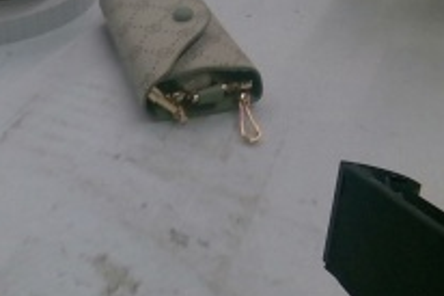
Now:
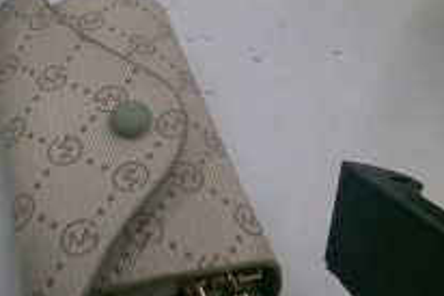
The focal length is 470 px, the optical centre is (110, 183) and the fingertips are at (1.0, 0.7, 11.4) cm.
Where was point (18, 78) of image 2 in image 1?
[123, 9]
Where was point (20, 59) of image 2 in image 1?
[123, 1]
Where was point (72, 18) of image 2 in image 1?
out of view
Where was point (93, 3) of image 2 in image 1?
out of view
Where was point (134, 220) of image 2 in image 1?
[189, 49]
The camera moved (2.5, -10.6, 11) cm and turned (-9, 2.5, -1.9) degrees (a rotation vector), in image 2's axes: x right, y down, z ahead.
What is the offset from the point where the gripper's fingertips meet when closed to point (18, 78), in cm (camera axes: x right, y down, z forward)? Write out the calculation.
Match in image 1: (123, 9)
Lens distortion: small
Corrected for the turn = (123, 9) rotated by (9, -2.5, 1.9) degrees = (110, -81)
Parallax in y = -81 - 78 = -159 px
Pixels from centre = -81 - 183 = -264 px
Depth = (focal length * move down - pixels from centre * move ahead) / parallax = (470 * (-10.6) - (-264) * 11) / (-159) = (-4982 - (-2904)) / (-159) = -2078 / (-159) = 13.1 cm
Right of the camera = (x - centre x) * depth / focal length = (18 - 110) * 13.1 / 470 = -2.6 cm
Down from the camera = (y - centre y) * depth / focal length = (78 - 183) * 13.1 / 470 = -2.9 cm
Offset = (right, down, depth) - fingertips = (-2.6, -2.9, 13.1) - (1.0, 0.7, 11.4) = (-3.6, -3.6, 1.7) cm
Would closing now pinch that exact spot? no
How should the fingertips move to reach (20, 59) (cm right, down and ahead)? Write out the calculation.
Match in image 1: (123, 1)
Lens distortion: small
Corrected for the turn = (123, 1) rotated by (9, -2.5, 1.9) degrees = (110, -90)
Parallax in y = -90 - 59 = -149 px
Pixels from centre = -90 - 183 = -273 px
Depth = (focal length * move down - pixels from centre * move ahead) / parallax = (470 * (-10.6) - (-273) * 11) / (-149) = (-4982 - (-3003)) / (-149) = -1979 / (-149) = 13.3 cm
Right of the camera = (x - centre x) * depth / focal length = (20 - 110) * 13.3 / 470 = -2.5 cm
Down from the camera = (y - centre y) * depth / focal length = (59 - 183) * 13.3 / 470 = -3.5 cm
Offset = (right, down, depth) - fingertips = (-2.5, -3.5, 13.3) - (1.0, 0.7, 11.4) = (-3.5, -4.2, 1.9) cm
Would closing now pinch that exact spot? no
